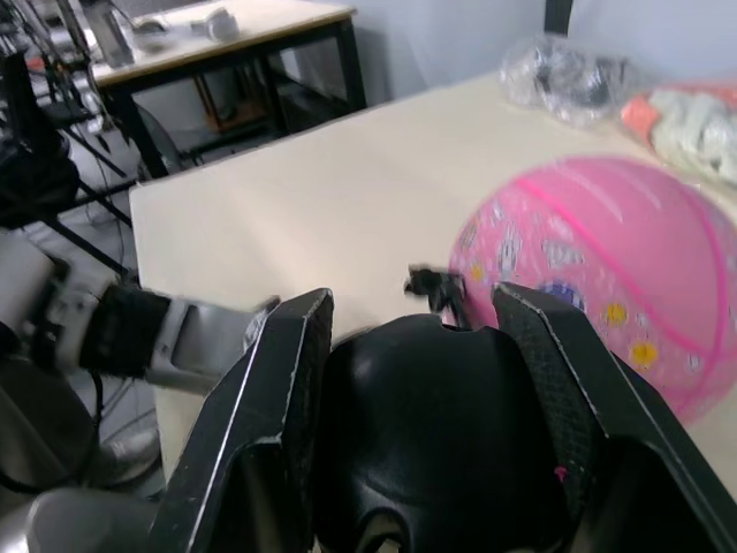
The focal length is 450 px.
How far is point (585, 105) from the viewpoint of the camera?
2.134 ft

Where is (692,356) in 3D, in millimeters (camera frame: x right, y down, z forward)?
(155, 40, 211)

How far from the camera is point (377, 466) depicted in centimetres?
6.7

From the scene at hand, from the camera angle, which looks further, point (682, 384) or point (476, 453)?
point (682, 384)

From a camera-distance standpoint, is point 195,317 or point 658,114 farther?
point 658,114

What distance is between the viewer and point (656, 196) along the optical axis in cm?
22.9

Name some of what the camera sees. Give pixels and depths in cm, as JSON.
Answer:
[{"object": "black T-handle", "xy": [443, 438], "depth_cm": 6.9}]

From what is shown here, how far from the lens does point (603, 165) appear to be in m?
0.258

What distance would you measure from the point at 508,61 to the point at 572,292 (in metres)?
0.681

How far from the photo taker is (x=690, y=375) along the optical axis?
0.214 meters

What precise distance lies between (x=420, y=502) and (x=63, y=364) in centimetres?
28.6

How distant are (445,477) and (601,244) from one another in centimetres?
19.4

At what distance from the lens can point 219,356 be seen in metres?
0.300

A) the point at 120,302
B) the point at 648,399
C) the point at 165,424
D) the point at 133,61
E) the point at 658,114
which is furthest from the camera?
the point at 133,61

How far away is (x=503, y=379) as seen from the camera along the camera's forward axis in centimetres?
7.7

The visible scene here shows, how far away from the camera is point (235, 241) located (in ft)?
1.916

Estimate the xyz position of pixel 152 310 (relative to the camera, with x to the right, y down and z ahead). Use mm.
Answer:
(-140, 25, 292)

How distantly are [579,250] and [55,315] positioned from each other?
30.2cm
